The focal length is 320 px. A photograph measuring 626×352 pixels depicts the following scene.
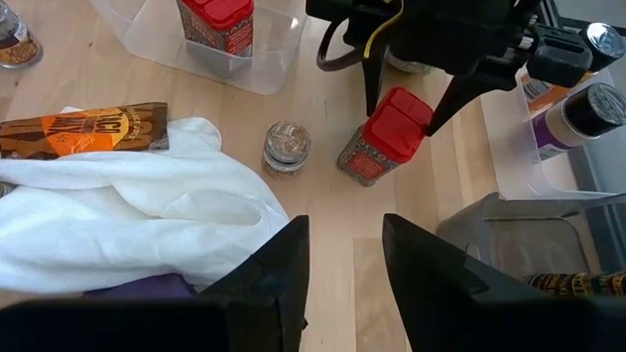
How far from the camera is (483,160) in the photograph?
38.0 cm

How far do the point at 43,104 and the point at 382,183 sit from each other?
0.34m

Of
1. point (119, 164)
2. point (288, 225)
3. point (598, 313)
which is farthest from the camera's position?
point (119, 164)

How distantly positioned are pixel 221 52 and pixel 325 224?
0.635 ft

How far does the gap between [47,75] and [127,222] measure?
0.713ft

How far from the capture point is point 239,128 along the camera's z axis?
0.34 metres

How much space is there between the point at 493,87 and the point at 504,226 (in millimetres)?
201

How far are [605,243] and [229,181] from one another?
16.17 inches

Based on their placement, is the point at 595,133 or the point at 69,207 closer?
the point at 69,207

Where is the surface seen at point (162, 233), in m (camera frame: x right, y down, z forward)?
(-0.100, 0.038, 0.212)

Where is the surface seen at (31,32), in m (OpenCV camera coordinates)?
(-0.289, -0.147, 0.327)

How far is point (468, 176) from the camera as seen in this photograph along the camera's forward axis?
368 mm

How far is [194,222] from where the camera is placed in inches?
8.82

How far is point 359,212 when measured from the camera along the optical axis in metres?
0.33

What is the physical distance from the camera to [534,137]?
0.33 meters

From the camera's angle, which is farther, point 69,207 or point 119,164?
point 119,164

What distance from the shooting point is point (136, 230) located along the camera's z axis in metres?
0.21

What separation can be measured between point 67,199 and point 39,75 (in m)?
0.20

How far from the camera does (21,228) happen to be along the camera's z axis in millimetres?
185

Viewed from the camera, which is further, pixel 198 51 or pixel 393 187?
pixel 393 187

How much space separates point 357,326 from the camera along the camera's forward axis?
290 millimetres

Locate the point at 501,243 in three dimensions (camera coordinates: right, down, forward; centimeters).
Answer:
(20.4, 7.3, 34.7)

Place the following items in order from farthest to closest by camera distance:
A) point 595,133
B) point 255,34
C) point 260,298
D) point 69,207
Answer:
point 255,34
point 595,133
point 69,207
point 260,298
